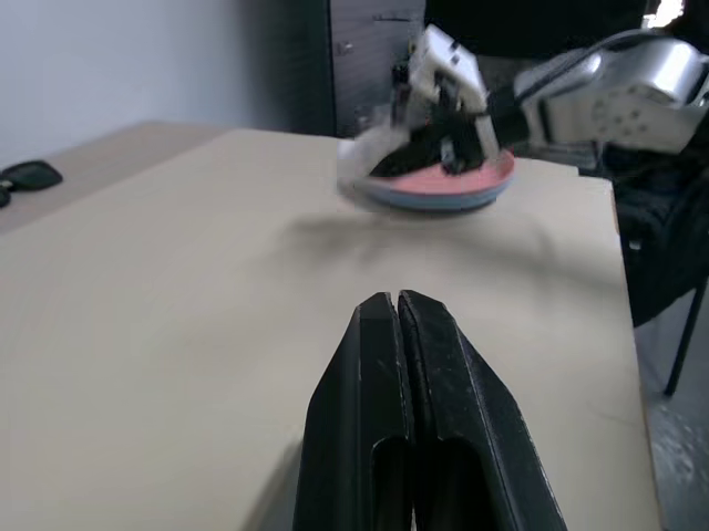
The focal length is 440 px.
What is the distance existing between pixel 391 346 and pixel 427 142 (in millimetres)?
311

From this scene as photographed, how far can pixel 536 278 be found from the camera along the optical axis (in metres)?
0.365

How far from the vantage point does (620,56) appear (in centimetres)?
30.3

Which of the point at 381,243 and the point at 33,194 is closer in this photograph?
the point at 381,243

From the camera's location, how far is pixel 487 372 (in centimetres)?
7.0

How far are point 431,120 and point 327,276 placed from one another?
15.3 centimetres

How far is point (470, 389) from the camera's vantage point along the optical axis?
6.5 centimetres

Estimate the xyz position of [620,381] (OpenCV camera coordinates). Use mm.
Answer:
(168, 71, 273)

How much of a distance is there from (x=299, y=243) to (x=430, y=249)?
0.123m

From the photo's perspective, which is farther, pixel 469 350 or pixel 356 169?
pixel 356 169

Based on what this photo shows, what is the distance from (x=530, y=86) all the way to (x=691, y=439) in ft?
3.772

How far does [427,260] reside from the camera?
0.388 metres

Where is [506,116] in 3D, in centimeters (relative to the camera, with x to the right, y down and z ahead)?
(11.8, -11.8, 33.7)

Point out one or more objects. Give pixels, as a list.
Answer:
- blue plate (438,202)
- pink plate (470,175)

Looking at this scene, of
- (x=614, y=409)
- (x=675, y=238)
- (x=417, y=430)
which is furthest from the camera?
(x=675, y=238)

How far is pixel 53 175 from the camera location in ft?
1.935

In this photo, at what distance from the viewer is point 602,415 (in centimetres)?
25.2

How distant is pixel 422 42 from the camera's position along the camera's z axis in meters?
0.325
